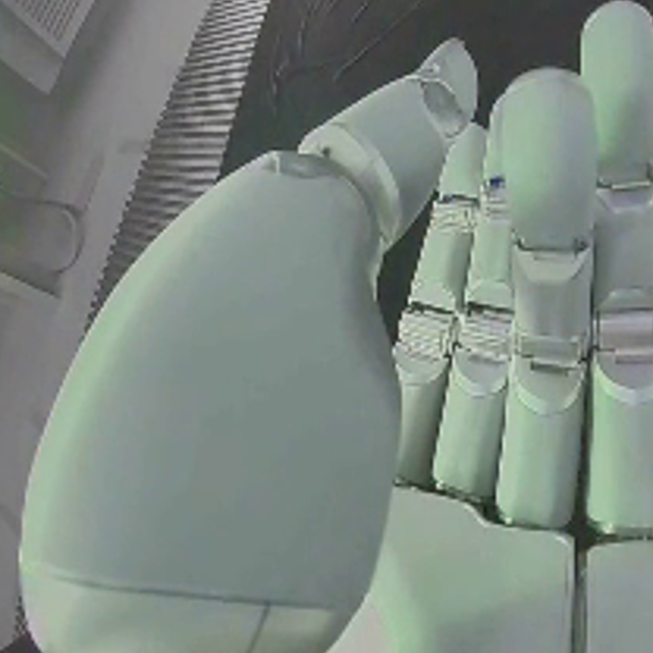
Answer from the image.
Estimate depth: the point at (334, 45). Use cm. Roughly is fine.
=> It's 107 cm away.
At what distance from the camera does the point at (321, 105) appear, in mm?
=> I'd estimate 1037 mm.
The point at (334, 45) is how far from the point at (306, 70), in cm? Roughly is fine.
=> About 10 cm.
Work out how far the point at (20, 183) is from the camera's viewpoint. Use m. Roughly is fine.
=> It's 1.41 m away.
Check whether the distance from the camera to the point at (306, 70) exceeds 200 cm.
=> No.
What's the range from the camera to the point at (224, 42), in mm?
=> I'd say 1315 mm.
